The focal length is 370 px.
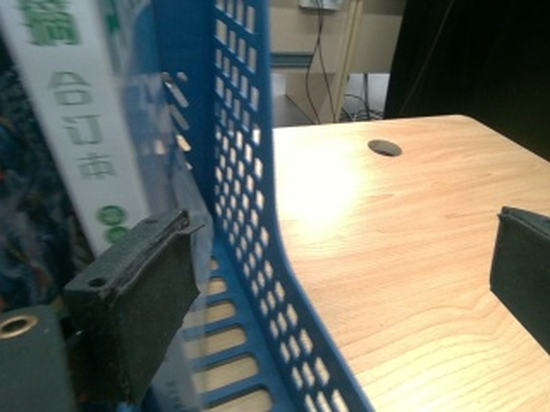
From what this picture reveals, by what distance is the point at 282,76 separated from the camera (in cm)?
239.7

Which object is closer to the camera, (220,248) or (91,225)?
(91,225)

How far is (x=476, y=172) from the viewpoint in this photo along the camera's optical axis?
19.31 inches

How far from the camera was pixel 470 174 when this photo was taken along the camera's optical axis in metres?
0.486

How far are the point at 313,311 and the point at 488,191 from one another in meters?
0.384

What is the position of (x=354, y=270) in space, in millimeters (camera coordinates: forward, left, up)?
(324, -71, -57)

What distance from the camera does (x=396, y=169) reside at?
477 mm

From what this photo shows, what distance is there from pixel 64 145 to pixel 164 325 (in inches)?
1.92

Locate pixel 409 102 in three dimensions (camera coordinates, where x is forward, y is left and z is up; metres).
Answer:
(1.519, -0.566, 0.435)

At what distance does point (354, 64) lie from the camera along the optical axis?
170.1 cm

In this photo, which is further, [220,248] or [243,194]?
[220,248]

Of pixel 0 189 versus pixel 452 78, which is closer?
pixel 0 189

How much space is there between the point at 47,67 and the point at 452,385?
0.918 feet

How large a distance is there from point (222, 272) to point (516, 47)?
1542 millimetres

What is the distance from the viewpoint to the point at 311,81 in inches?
72.44

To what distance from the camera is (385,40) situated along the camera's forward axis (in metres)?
1.662

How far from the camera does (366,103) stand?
6.448ft
